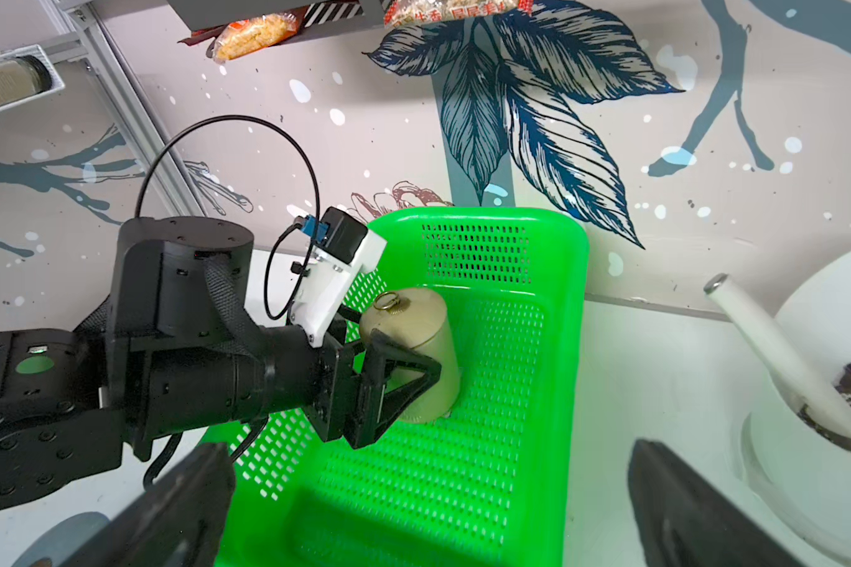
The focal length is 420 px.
For the green basket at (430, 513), what's the left/right correction for the gripper? Reply in plain English.
Roughly 2 millimeters to the right for the green basket.

vertical offset of the green basket from the tool axis in the tool frame? Reply in plain English.
Looks like 254 millimeters down.

The green basket: how far in front of the fingers, along the direction the hand points? Reply in plain English.
About 140 millimeters, forward only.

